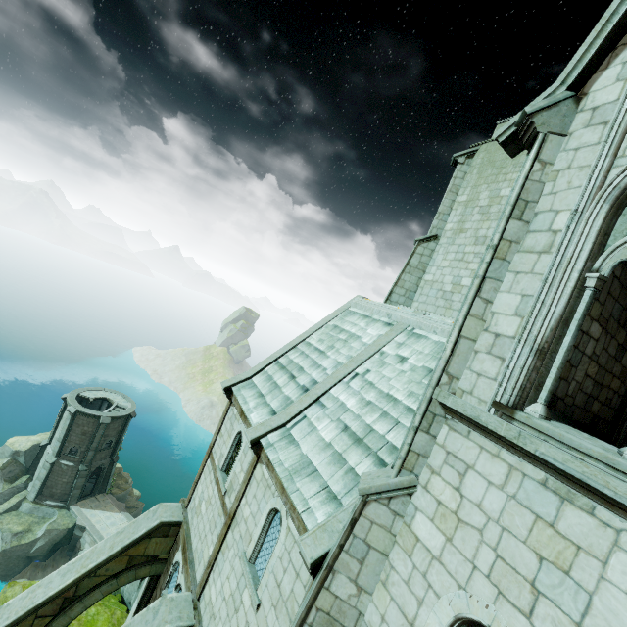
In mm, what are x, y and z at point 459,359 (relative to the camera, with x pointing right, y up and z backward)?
(2473, -769, -5293)

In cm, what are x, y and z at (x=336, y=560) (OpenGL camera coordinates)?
(40, -430, -545)

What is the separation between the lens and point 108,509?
112ft

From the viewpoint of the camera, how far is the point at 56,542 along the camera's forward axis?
30391 mm

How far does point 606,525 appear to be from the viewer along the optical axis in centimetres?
338

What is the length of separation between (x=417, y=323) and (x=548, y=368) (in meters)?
6.93

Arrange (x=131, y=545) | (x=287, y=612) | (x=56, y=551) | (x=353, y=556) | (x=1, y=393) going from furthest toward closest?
(x=1, y=393), (x=56, y=551), (x=131, y=545), (x=287, y=612), (x=353, y=556)

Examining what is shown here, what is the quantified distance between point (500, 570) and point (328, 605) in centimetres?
310

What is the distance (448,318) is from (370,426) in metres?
6.00

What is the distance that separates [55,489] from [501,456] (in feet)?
144

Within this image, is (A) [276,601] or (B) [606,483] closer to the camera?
(B) [606,483]

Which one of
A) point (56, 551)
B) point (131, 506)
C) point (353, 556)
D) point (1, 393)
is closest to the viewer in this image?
point (353, 556)

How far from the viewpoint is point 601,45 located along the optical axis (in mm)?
4965

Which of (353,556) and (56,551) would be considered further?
(56,551)

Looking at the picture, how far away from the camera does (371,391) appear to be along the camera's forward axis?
9.64 metres

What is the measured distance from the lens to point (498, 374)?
4797 millimetres

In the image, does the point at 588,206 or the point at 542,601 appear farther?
the point at 588,206

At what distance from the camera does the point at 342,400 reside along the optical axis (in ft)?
32.4

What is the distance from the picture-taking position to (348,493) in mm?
7207

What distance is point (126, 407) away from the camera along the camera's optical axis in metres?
36.8

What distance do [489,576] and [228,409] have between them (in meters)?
11.2

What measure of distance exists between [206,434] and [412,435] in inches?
2864

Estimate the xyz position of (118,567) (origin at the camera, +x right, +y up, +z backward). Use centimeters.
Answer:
(-765, -995, -1227)
